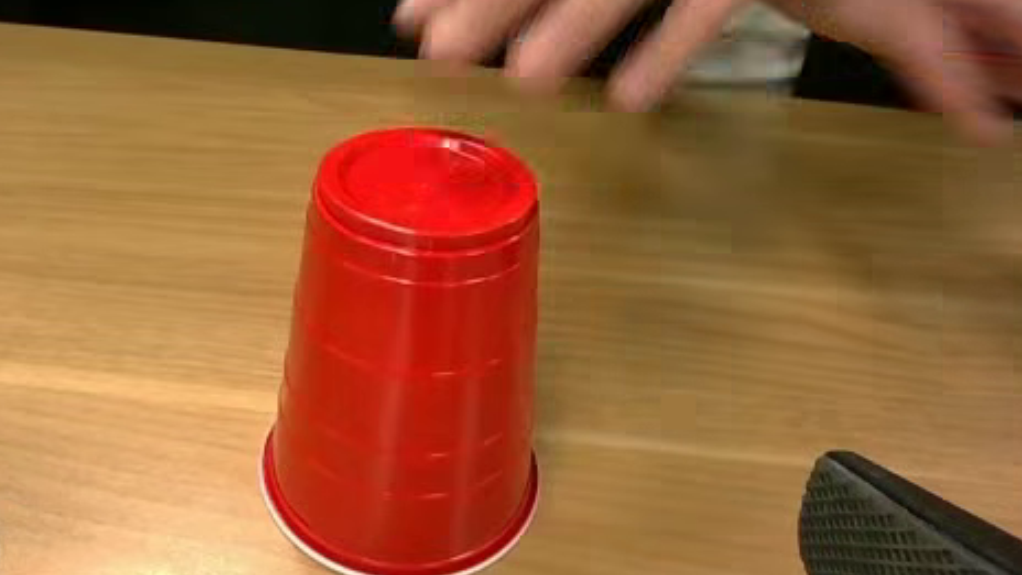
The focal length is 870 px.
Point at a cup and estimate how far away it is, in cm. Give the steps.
Pixel: (395, 459)
Edge pixels: (288, 355), (534, 357)
Apparent size = sqrt((534 - 288)**2 + (357 - 355)**2) = 246 px
True size ~ 7.1 cm
Depth = focal length * true size / apparent size = 870 * 7.1 / 246 = 25.1 cm
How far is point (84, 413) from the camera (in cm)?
30.8
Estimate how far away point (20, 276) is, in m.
0.373
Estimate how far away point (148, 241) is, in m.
0.403
